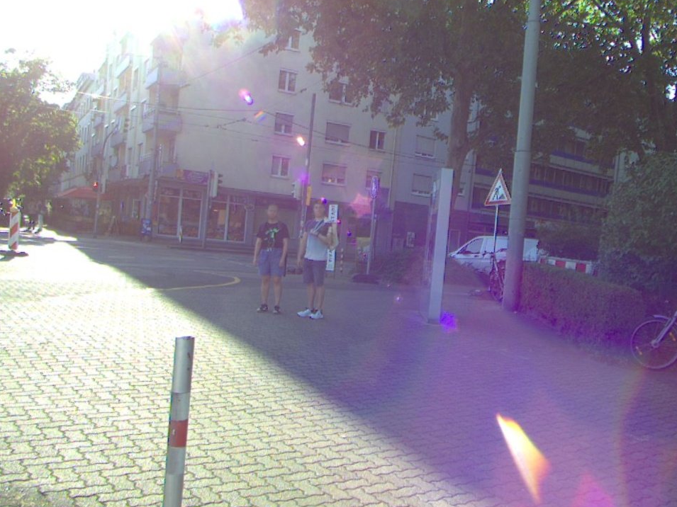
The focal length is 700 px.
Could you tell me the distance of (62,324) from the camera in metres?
8.42

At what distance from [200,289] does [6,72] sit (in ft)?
121

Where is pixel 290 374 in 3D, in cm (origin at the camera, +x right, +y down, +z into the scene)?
(-45, 112, 667)

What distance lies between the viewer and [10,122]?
46.6 m

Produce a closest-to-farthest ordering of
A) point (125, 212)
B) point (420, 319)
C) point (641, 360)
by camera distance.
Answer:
point (641, 360)
point (420, 319)
point (125, 212)

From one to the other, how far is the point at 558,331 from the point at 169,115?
36.3 metres

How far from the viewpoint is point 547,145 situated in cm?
2272

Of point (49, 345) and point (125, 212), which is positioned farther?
point (125, 212)

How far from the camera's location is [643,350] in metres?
8.61

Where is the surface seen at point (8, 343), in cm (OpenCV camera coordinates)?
(-329, 87, 716)

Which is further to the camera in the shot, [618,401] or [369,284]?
[369,284]

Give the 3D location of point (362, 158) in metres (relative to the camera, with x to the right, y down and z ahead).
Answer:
(1.75, -6.38, 49.39)

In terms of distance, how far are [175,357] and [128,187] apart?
1741 inches

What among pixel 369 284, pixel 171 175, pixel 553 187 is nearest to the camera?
pixel 369 284

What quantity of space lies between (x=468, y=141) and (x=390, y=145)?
1058 inches

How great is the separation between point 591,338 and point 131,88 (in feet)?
172

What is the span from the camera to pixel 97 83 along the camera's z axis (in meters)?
70.8

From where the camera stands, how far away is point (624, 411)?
246 inches

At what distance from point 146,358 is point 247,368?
1.00 metres

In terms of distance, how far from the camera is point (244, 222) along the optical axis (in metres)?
45.9

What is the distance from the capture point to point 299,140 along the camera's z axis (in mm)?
47215

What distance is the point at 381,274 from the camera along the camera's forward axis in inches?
934

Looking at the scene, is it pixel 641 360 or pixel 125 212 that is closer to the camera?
pixel 641 360
